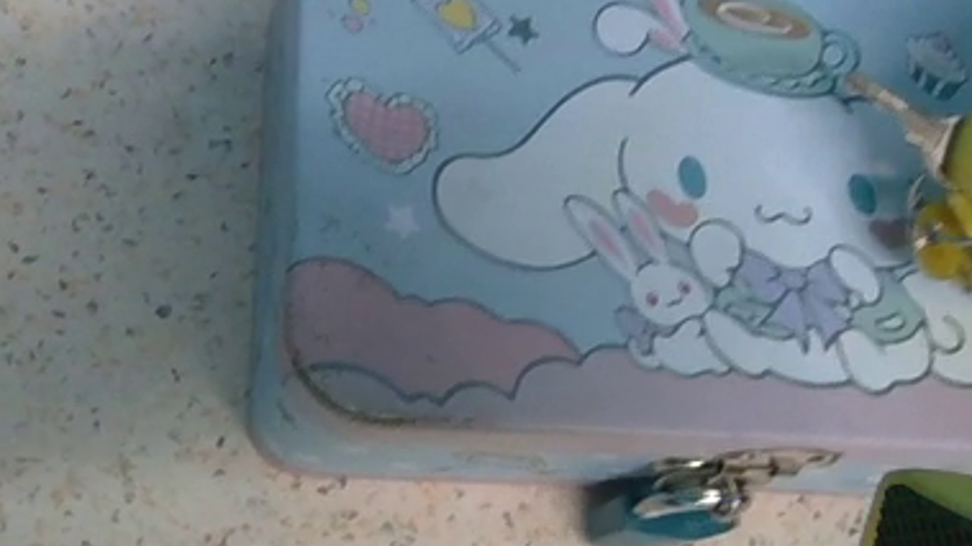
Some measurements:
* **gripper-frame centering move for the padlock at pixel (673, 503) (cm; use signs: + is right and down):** [6, 7]
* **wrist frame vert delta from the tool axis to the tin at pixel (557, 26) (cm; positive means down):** -1
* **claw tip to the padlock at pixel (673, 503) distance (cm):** 12
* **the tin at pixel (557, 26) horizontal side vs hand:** right
